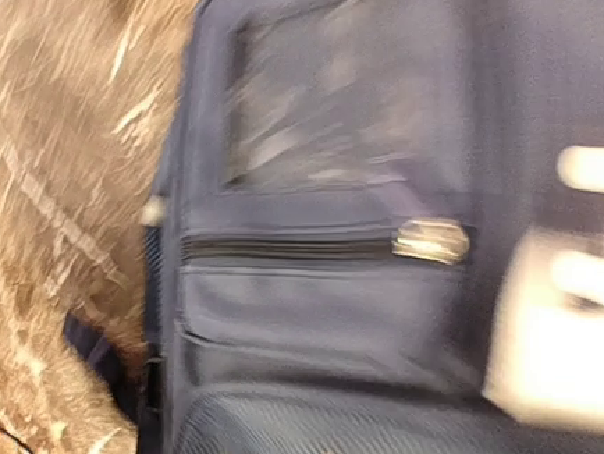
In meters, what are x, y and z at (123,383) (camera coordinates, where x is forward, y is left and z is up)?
(0.291, 0.118, -0.104)

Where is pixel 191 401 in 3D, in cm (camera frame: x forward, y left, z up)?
(19.2, 4.7, -7.5)

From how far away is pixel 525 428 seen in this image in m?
0.128

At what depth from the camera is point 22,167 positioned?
1.290 ft

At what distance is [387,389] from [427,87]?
11.2 cm

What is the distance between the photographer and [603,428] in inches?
4.59

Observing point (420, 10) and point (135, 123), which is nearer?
point (420, 10)

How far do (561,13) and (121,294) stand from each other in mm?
303

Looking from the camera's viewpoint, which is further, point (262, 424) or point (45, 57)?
point (45, 57)

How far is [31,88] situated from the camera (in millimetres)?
426

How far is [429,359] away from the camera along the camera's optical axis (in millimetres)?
160

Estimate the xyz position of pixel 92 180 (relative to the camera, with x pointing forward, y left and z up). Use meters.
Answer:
(0.352, 0.165, 0.038)

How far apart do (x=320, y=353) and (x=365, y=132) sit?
0.085 metres

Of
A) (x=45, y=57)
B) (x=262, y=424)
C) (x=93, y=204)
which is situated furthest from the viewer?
(x=45, y=57)

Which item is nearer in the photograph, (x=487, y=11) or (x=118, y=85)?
(x=487, y=11)

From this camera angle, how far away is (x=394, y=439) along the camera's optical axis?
0.155m

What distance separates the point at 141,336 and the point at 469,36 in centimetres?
25.9

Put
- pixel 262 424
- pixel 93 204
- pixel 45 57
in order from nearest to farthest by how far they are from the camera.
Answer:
pixel 262 424 < pixel 93 204 < pixel 45 57

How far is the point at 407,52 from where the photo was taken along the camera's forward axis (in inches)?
7.01

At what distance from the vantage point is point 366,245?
177mm

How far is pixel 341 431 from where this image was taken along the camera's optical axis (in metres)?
0.161

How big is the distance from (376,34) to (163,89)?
219 millimetres

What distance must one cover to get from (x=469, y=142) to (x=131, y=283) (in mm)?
242
